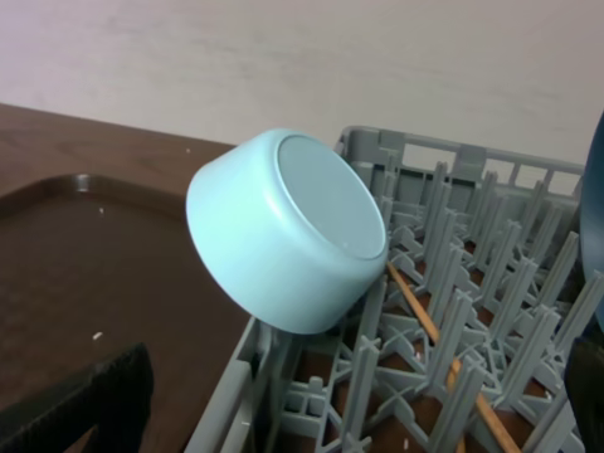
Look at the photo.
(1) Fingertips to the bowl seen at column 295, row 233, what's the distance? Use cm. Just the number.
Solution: 9.6
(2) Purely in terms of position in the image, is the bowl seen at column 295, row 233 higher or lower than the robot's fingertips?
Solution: higher
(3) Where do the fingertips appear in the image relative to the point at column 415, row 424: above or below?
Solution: above
